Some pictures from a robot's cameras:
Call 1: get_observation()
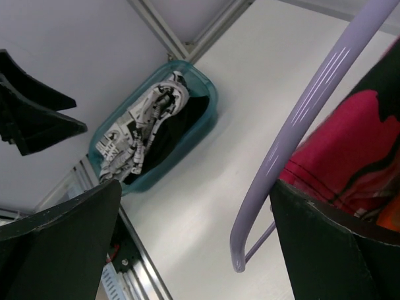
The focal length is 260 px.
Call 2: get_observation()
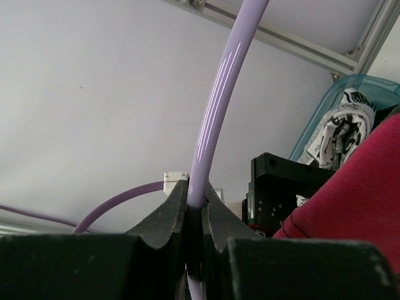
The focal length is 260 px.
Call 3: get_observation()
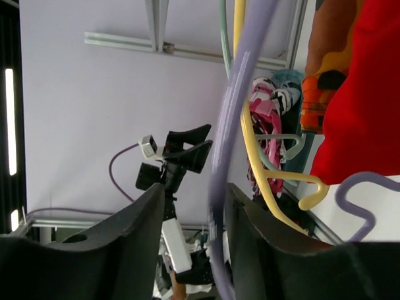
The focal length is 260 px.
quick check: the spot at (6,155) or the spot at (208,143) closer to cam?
The spot at (208,143).
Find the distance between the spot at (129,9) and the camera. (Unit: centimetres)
83.7 cm.
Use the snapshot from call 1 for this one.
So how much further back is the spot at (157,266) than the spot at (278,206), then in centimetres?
42.7 cm.
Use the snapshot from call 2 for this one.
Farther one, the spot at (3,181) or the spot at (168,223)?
The spot at (3,181).
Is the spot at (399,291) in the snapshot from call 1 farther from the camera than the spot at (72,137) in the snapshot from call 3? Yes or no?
No.
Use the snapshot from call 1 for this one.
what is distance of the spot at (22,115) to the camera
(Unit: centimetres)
30.7 cm.
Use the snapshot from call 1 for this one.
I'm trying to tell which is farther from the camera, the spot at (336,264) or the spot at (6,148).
The spot at (6,148).
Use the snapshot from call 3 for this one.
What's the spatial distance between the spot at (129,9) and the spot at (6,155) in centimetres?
254.7 cm.
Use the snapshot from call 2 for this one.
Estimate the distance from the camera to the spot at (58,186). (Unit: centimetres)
70.2 cm.
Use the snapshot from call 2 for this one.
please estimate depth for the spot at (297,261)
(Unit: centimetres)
3.2 cm.
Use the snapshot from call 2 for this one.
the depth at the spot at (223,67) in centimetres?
8.3 cm.
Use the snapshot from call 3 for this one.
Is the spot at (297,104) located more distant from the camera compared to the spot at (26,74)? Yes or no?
No.
